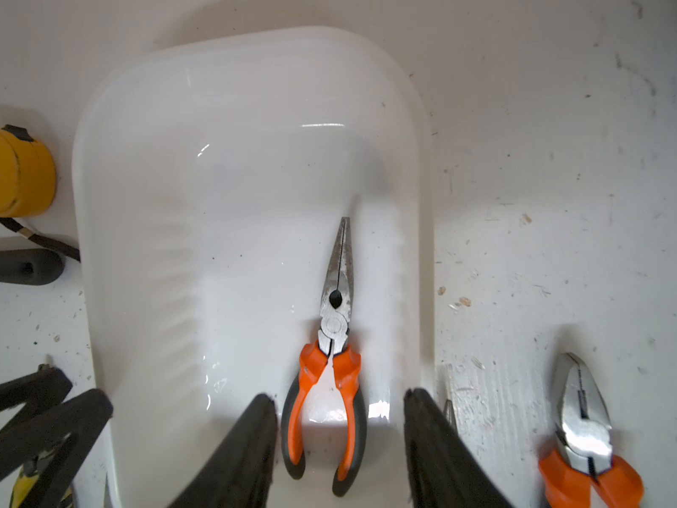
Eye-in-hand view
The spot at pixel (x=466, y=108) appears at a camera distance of 16.3 cm.
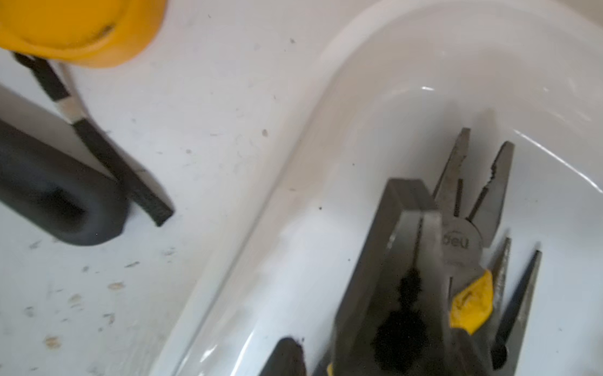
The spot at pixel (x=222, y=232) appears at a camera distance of 16.1 cm.
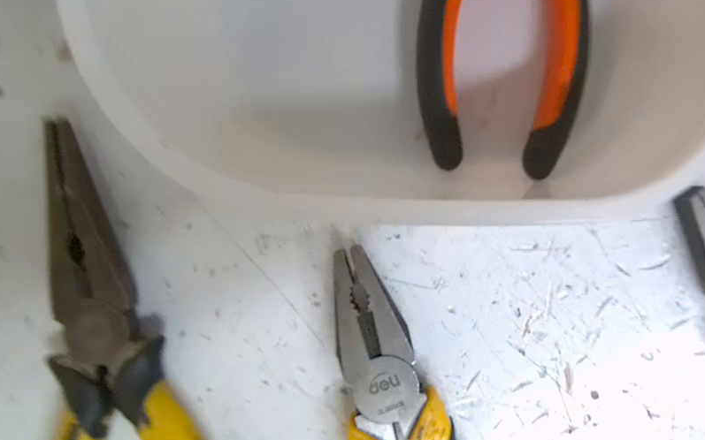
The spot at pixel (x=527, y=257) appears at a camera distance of 20.1 cm.
